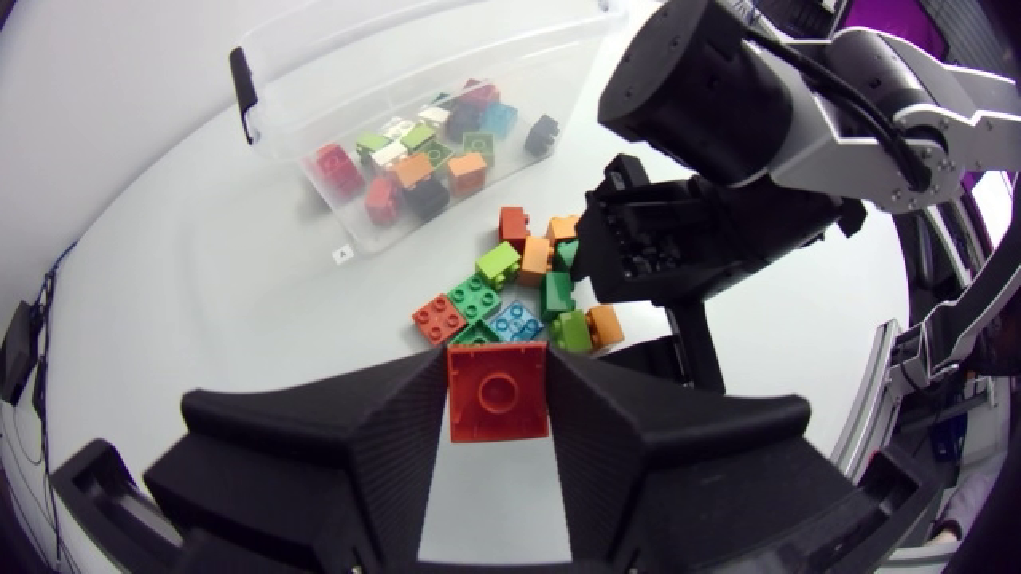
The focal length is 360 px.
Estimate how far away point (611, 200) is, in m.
0.159
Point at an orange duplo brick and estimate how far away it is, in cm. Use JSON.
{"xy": [536, 257], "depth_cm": 28.3}
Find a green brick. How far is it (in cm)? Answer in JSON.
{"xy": [476, 300], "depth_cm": 27.8}
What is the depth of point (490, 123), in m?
0.260
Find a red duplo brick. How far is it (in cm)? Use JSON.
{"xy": [495, 372], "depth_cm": 10.7}
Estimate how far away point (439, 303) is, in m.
0.275
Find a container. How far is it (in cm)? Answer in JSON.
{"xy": [412, 98], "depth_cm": 17.2}
